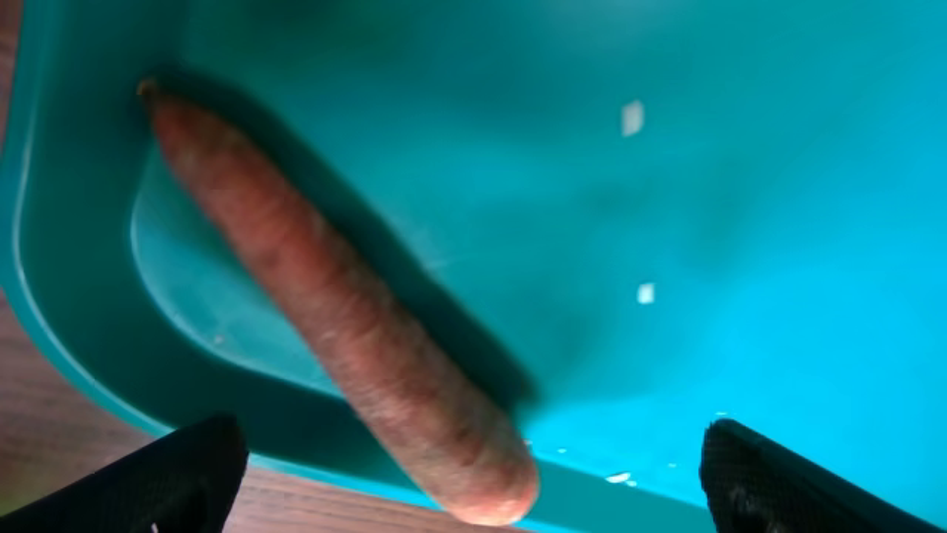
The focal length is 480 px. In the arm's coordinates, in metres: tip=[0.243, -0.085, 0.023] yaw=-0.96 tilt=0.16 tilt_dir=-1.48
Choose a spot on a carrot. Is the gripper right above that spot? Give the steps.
Carrot: at (449, 436)
Going straight down, the gripper lands at: (461, 376)
Offset right in the image ≈ -0.003 m
Offset up in the image ≈ -0.009 m
Image right, in the arm's axes = (cos(yaw), sin(yaw)) = (cos(-0.96), sin(-0.96)) = (0.574, -0.819)
Image up, in the arm's axes = (-sin(yaw), cos(yaw)) = (0.819, 0.574)
Move = offset right × image right + offset up × image up = -0.003 × (0.574, -0.819) + (-0.009) × (0.819, 0.574) = (-0.009, -0.003) m
Target = tip + move = (0.243, -0.085) + (-0.009, -0.003) = (0.234, -0.088) m
Distance to move = √((-0.009)² + (-0.003)²) = 0.009 m
Lined up (within 0.02 m)? 0.009 < 0.02, so yes
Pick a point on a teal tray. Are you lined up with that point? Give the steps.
Teal tray: at (527, 209)
Going straight down, the gripper lands at: (461, 376)
Offset right in the image ≈ 0.016 m
Offset up in the image ≈ 0.035 m
Image right, in the arm's axes = (cos(yaw), sin(yaw)) = (cos(-0.96), sin(-0.96)) = (0.574, -0.819)
Image up, in the arm's axes = (-sin(yaw), cos(yaw)) = (0.819, 0.574)
Move = offset right × image right + offset up × image up = 0.016 × (0.574, -0.819) + 0.035 × (0.819, 0.574) = (0.038, 0.007) m
Target = tip + move = (0.243, -0.085) + (0.038, 0.007) = (0.281, -0.078) m
Distance to move = √(0.038² + 0.007²) = 0.039 m
Lined up (within 0.02 m)? 0.039 ≥ 0.02, so no
